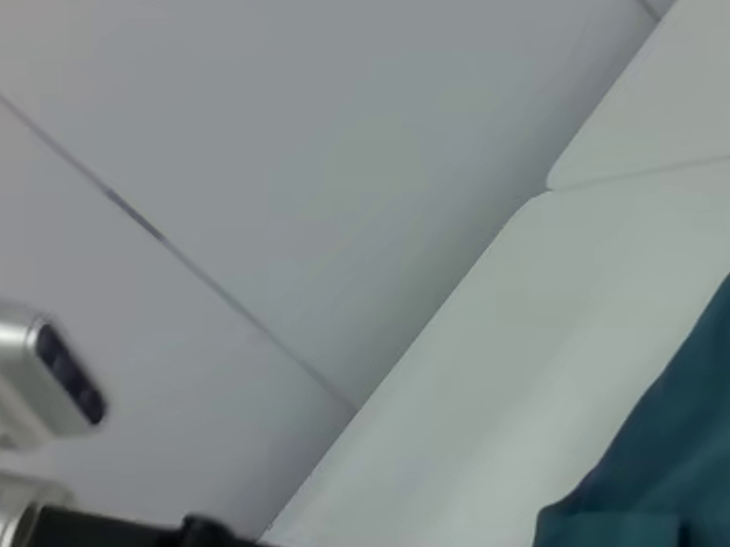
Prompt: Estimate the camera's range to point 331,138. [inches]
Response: 36.8

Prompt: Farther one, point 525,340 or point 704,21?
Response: point 704,21

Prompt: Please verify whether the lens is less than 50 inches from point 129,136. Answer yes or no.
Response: yes

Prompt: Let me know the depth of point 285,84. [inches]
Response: 36.3

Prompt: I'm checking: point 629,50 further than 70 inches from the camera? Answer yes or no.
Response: no

